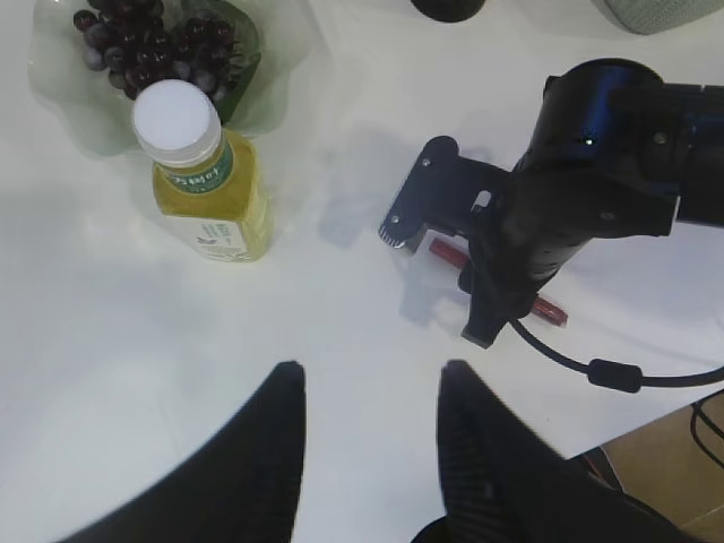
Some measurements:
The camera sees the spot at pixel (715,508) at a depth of 125 cm.
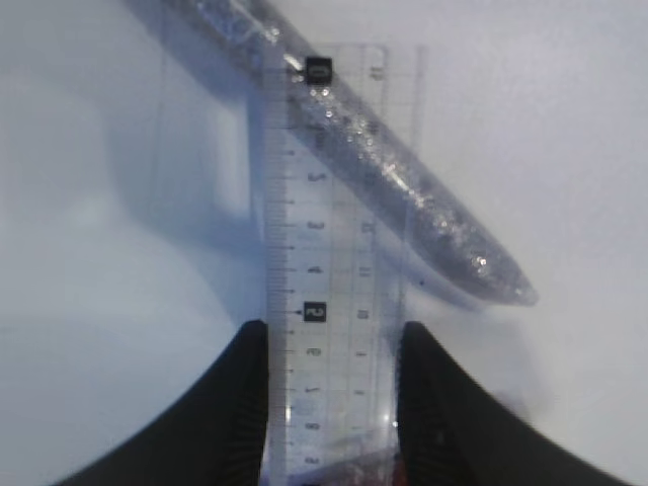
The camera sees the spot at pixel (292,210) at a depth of 11 cm.
